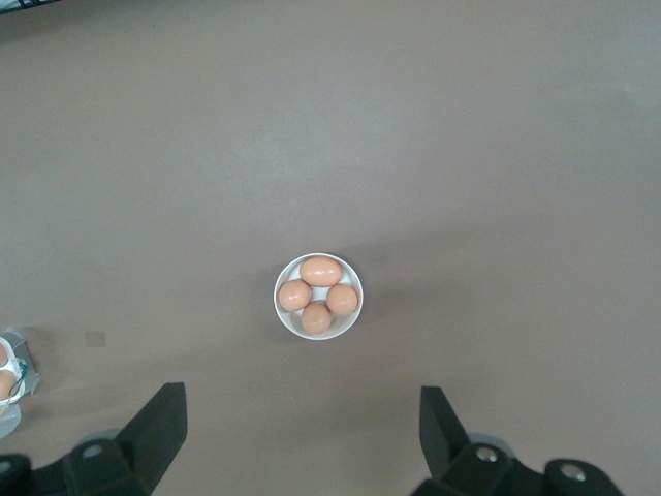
Measured along the approach axis, the fingertips are short of the orange-brown egg at (315, 319) by 0.366 m.
The left/right displacement of the white bowl at (341, 324) relative to the tool tip is 0.026 m to the right.
The gap from the gripper tips to the top egg at (320, 271) is around 0.374 m.
